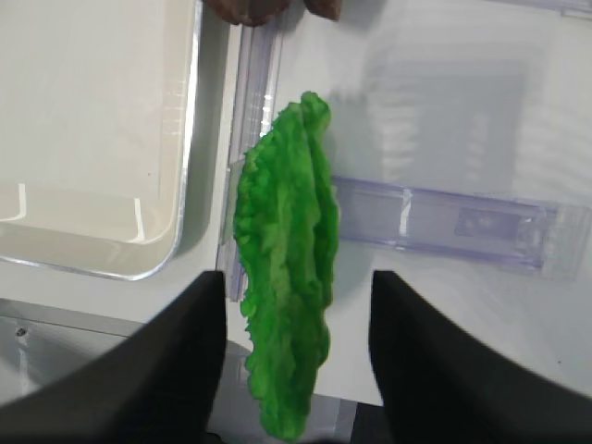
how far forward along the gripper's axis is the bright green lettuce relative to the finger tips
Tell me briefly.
Approx. 3.8 centimetres.
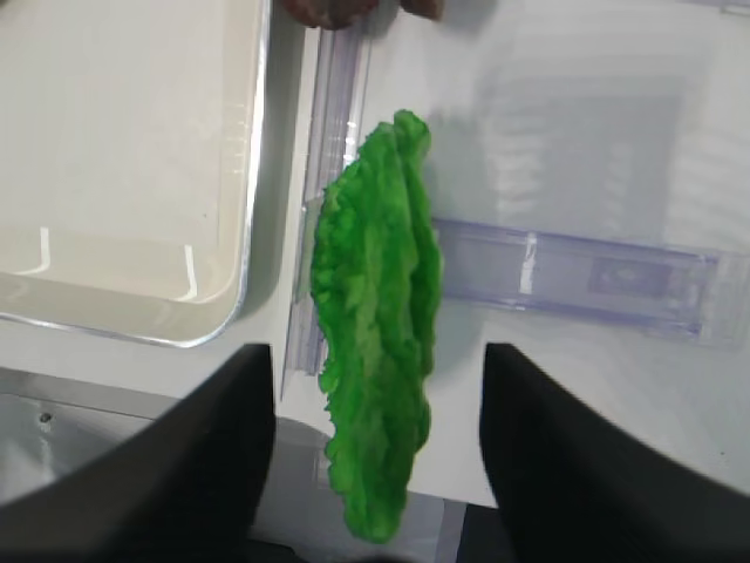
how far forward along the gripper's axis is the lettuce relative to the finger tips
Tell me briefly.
Approx. 3.9 centimetres.
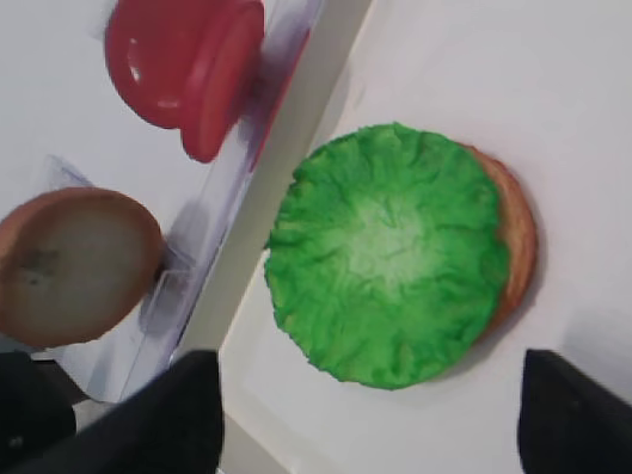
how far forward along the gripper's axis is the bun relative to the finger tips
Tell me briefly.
Approx. 11.6 centimetres.
